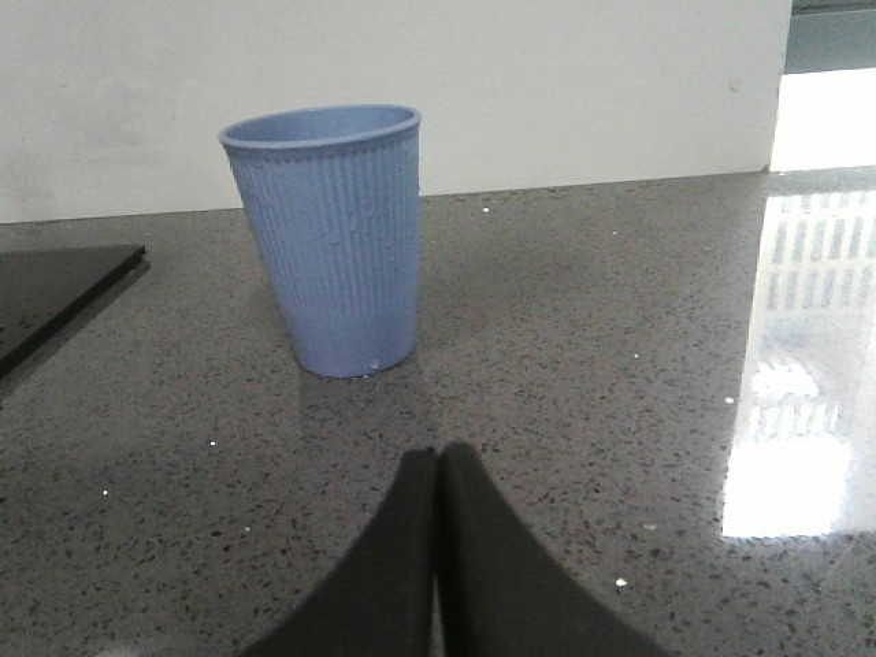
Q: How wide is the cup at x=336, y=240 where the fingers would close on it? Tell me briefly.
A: Somewhere near 6.7 centimeters.
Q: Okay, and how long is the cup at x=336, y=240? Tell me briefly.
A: About 12.2 centimeters.
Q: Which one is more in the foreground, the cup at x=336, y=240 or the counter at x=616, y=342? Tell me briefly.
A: Should be the cup.
